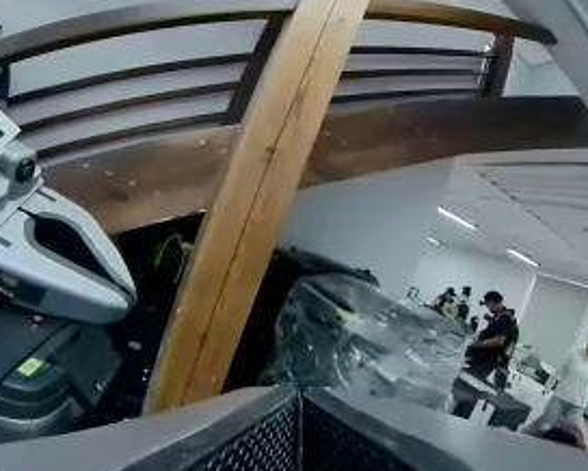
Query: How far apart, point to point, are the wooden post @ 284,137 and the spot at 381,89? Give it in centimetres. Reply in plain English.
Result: Just about 209.5 centimetres.
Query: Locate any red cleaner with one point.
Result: I can't see the red cleaner here.
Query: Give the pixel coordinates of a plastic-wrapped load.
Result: 368,323
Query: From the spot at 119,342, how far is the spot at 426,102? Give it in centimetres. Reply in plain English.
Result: ~141.9 centimetres
